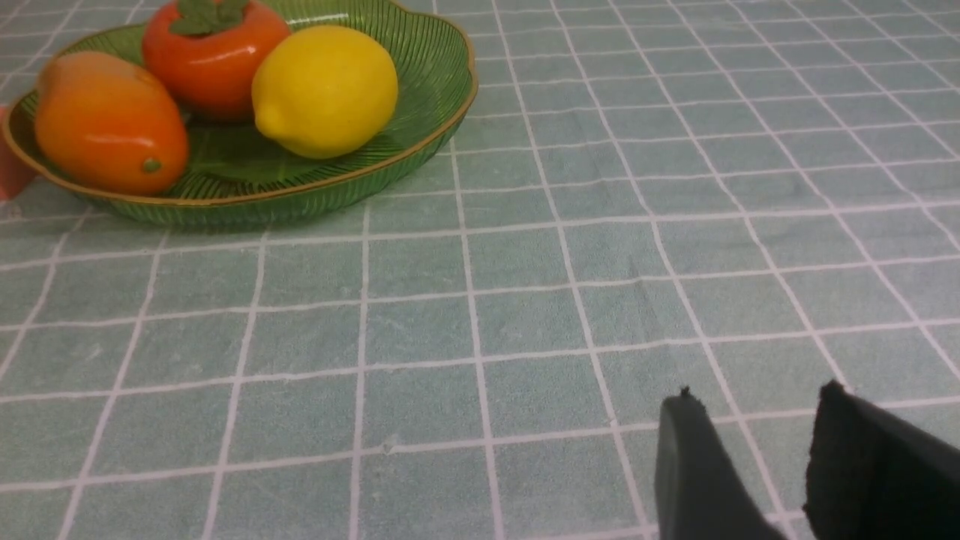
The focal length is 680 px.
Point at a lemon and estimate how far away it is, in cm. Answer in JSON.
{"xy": [325, 88], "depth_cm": 35.7}
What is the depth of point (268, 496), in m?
0.24
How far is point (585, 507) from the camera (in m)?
0.23
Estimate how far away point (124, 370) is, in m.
0.28
